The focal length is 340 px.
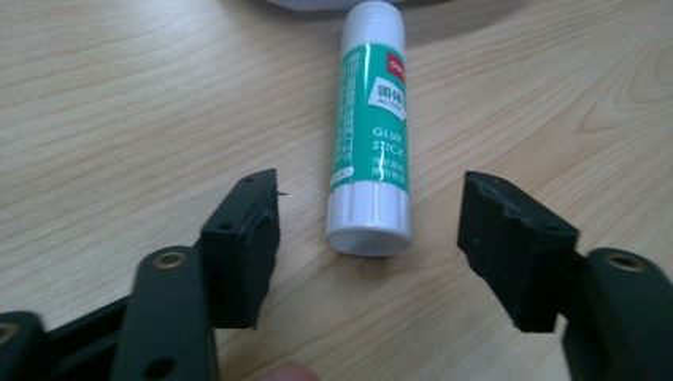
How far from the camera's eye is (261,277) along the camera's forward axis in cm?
7.6

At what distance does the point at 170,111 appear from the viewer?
12.3 cm

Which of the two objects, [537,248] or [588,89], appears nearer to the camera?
[537,248]

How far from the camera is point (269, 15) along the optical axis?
15.5cm

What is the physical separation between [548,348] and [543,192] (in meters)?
0.059

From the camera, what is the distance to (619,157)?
0.154 metres

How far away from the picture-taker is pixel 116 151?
4.44 inches

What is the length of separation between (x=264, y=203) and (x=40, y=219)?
0.242ft

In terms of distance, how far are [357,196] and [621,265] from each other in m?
0.057

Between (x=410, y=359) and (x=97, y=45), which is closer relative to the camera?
(x=410, y=359)

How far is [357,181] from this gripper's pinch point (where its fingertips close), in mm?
19

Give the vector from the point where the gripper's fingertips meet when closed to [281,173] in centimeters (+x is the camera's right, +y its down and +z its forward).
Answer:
(-2.9, -1.2, 0.7)

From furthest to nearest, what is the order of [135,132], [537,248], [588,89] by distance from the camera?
[588,89]
[135,132]
[537,248]

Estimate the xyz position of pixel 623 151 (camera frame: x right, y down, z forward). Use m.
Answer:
(0.132, -0.018, 0.156)

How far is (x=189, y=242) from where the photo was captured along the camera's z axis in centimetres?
10.4

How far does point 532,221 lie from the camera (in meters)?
0.068

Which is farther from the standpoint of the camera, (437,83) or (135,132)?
(437,83)

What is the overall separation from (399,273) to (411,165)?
0.042 m

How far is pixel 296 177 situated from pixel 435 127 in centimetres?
6.3

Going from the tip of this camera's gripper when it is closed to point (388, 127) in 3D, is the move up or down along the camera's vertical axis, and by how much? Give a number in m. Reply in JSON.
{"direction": "up", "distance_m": 0.026}

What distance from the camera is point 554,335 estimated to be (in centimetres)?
10.9

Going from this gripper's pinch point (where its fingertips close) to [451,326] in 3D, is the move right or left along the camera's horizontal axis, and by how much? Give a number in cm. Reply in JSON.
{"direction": "right", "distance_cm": 2.5}

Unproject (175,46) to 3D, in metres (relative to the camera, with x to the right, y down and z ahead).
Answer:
(-0.064, -0.058, 0.137)

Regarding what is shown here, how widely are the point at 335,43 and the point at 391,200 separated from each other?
0.300 feet

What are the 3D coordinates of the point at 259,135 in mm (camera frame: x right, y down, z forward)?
(-27, -20, 125)

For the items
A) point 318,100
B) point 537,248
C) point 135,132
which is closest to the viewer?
point 537,248

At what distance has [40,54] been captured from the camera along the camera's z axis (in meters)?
0.125
